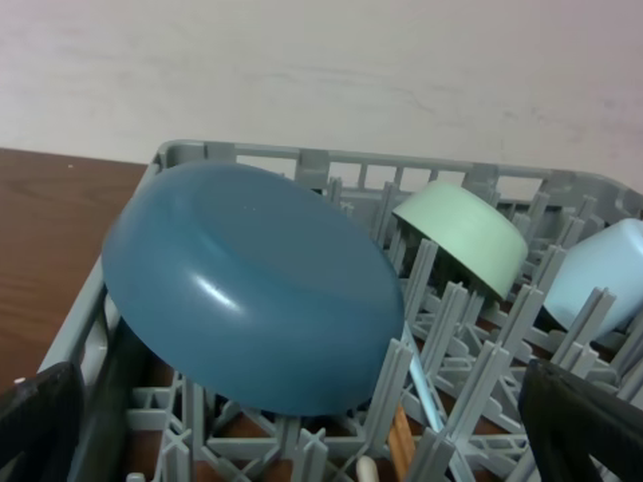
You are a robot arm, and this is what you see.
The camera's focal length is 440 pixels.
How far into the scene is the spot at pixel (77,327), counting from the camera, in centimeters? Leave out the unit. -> 19.1
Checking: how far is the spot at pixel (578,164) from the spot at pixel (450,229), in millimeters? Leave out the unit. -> 381
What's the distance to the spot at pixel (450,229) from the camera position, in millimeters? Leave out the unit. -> 326
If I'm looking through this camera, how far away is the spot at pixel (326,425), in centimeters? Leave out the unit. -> 26.9
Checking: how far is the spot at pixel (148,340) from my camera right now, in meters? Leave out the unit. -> 0.199
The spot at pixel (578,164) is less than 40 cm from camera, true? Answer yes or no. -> no
